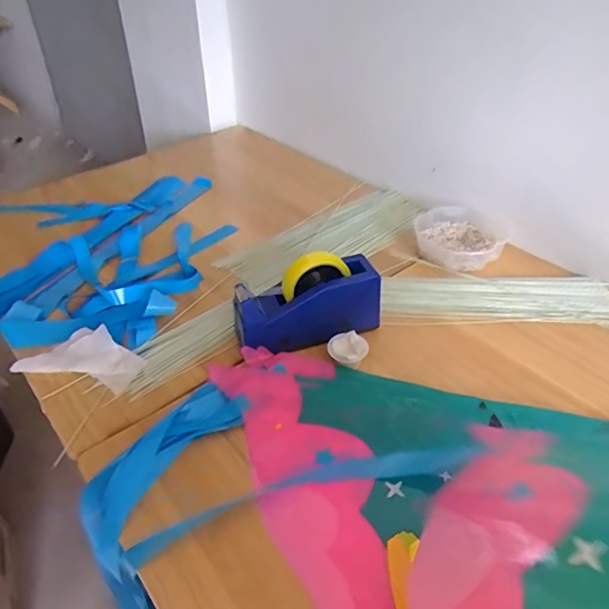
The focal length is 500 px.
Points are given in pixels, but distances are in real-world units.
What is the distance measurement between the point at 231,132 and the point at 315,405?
41.60 inches

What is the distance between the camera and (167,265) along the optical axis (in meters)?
0.907

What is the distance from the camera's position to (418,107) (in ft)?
6.154

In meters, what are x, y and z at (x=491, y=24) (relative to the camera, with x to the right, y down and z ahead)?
(0.641, -0.960, 1.720)

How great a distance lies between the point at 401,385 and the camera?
2.148 feet

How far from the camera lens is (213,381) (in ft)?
2.170

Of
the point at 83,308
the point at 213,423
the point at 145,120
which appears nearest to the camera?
the point at 213,423

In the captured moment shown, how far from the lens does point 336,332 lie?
706 millimetres

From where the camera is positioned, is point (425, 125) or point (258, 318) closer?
point (258, 318)

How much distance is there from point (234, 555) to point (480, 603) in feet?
0.760

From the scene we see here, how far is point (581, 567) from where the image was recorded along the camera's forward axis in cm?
31.4

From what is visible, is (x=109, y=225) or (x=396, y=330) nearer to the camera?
(x=396, y=330)

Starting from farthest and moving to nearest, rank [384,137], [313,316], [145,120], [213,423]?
1. [384,137]
2. [145,120]
3. [313,316]
4. [213,423]

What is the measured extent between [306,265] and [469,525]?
0.375 meters

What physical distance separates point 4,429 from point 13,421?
5.48 inches

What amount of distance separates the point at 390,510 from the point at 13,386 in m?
1.074

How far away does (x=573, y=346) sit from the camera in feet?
2.380

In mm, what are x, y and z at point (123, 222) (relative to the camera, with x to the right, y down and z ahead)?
(-380, -172, 1053)

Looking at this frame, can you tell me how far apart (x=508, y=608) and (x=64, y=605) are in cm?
93.6

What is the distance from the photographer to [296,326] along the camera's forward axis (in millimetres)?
687

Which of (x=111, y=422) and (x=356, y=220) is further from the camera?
(x=356, y=220)

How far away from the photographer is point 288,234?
0.981 m

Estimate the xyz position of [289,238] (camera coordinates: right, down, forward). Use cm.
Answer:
(-2.9, -12.7, 96.8)
